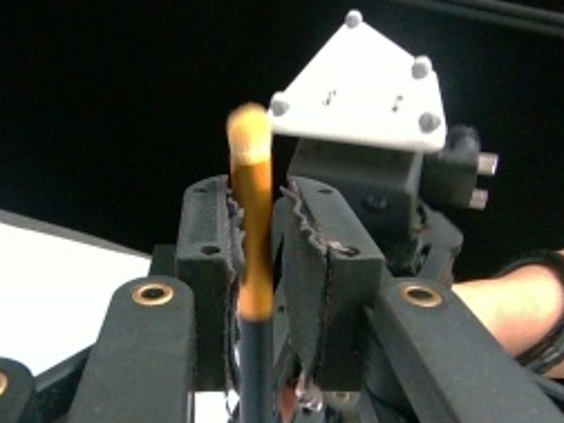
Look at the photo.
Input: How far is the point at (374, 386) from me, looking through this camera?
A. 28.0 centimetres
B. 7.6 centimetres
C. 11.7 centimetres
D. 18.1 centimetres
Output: B
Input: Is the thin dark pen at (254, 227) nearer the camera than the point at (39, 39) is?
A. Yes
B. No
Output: A
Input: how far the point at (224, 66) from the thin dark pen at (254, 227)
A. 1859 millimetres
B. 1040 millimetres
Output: B
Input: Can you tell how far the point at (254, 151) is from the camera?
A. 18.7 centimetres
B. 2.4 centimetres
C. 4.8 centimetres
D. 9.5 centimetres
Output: D
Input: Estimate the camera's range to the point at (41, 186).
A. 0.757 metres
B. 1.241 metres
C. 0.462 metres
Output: B
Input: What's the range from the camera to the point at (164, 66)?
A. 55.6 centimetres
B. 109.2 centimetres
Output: B
